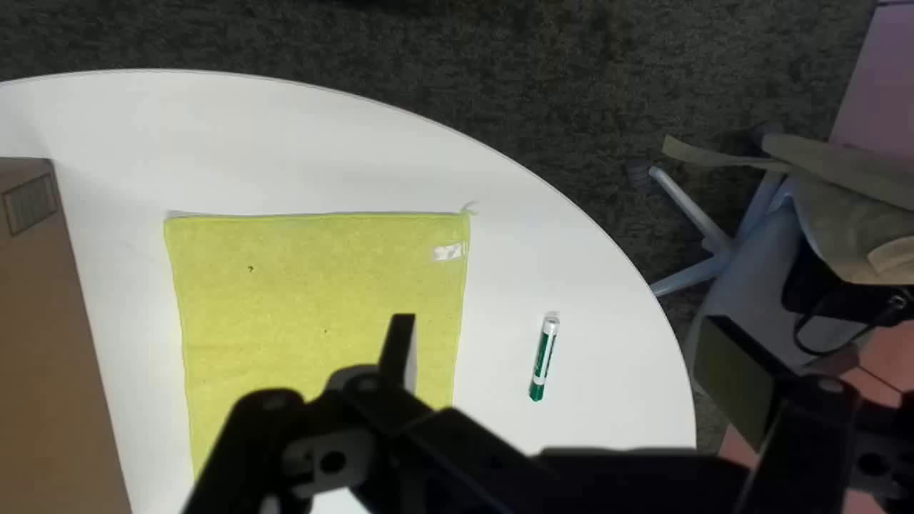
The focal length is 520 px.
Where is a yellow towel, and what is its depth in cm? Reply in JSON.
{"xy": [293, 283], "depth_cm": 58.6}
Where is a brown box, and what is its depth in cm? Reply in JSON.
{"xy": [61, 477], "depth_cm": 50.1}
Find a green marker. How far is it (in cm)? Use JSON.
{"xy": [550, 322], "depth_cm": 67.5}
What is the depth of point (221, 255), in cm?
55.8
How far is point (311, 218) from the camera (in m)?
0.56
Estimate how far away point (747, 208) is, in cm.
152.7
